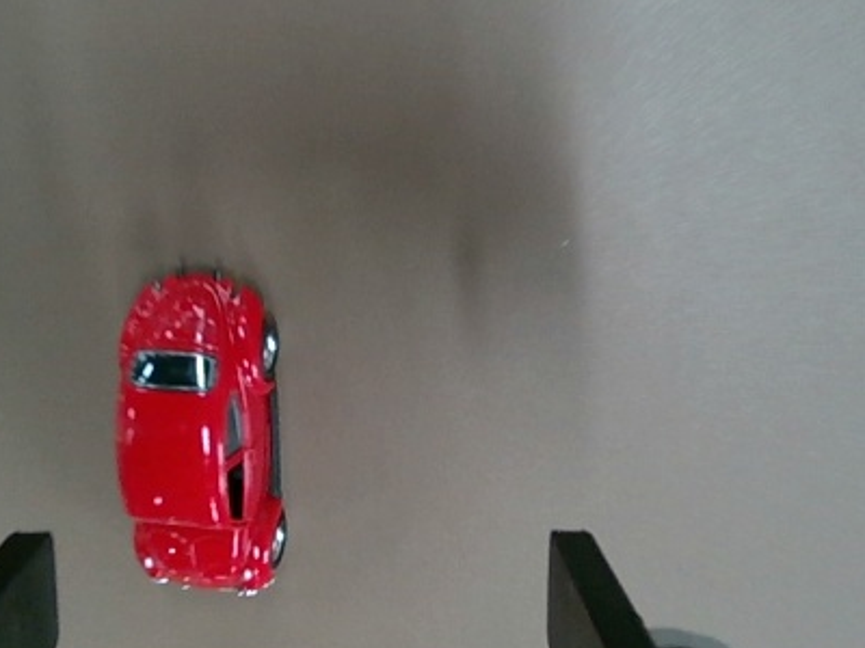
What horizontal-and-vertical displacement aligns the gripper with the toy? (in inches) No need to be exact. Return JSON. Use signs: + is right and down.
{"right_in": -1, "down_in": 0}
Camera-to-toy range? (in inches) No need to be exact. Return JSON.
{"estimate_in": 8}
